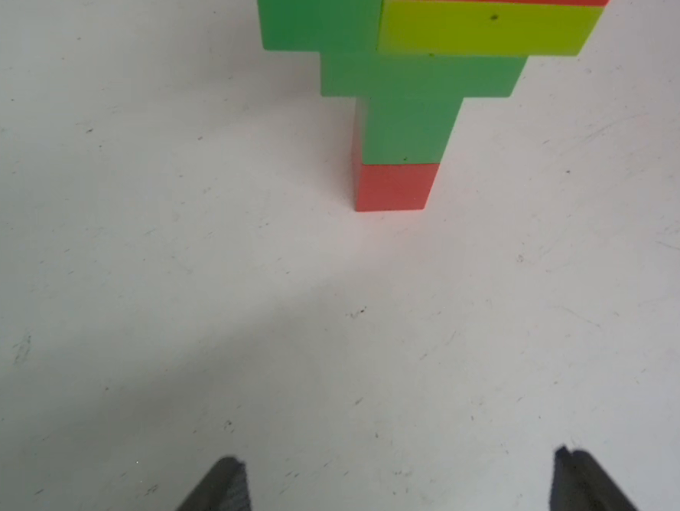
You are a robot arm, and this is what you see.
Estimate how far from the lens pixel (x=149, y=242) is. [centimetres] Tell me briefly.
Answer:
I'd estimate 22.6 centimetres.
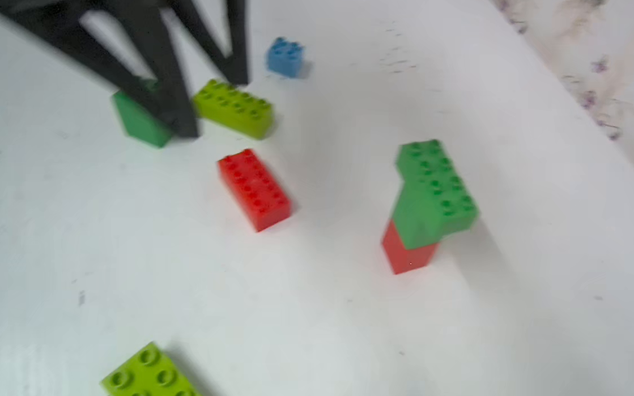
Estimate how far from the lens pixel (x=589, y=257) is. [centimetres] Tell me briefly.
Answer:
I'd estimate 33.8 centimetres.
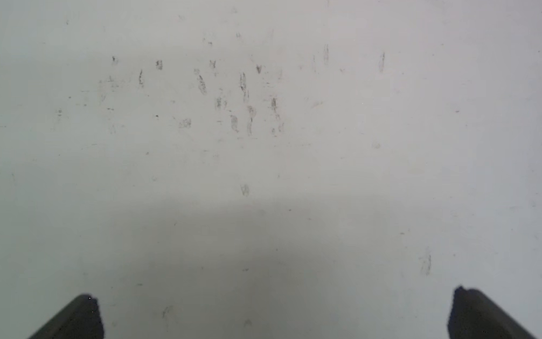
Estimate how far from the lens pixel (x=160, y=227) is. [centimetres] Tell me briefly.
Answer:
I'd estimate 18.2 centimetres.
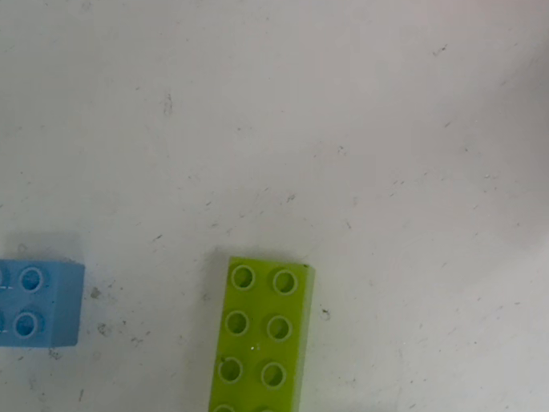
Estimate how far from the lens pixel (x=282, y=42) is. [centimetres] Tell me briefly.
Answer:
I'd estimate 24.6 centimetres.
